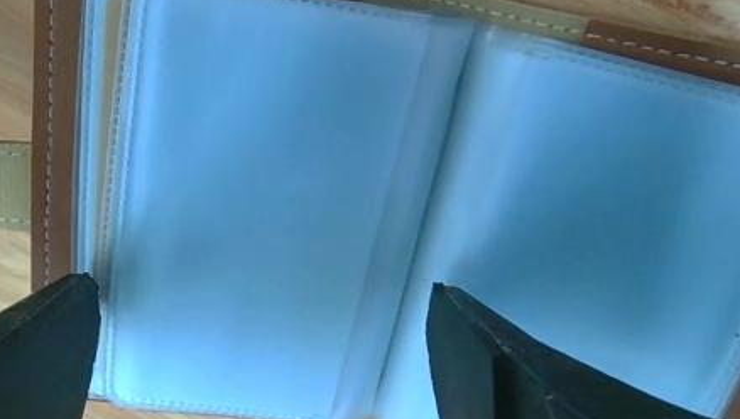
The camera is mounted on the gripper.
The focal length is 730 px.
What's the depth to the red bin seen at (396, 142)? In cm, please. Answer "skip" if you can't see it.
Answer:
skip
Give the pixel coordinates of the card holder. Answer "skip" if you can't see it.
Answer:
(475, 179)
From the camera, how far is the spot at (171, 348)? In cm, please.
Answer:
About 15.1 cm
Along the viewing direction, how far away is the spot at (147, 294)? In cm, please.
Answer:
About 14.5 cm
